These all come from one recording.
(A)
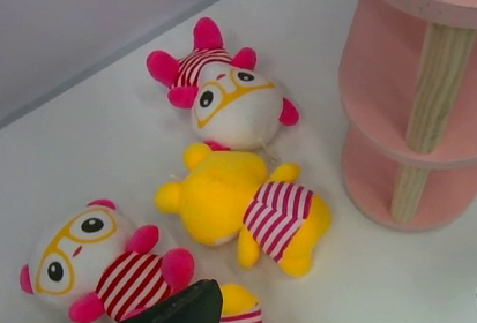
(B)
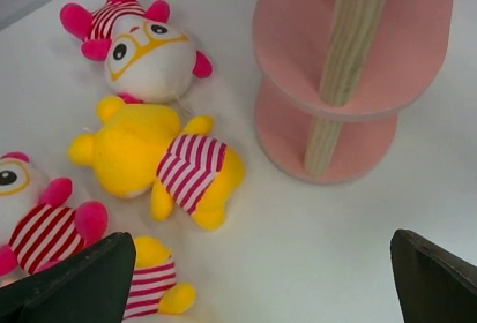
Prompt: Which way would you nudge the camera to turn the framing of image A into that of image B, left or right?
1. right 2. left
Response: 1. right

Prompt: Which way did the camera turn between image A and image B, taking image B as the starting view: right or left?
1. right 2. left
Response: 2. left

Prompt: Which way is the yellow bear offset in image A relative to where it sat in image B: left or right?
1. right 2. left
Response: 1. right

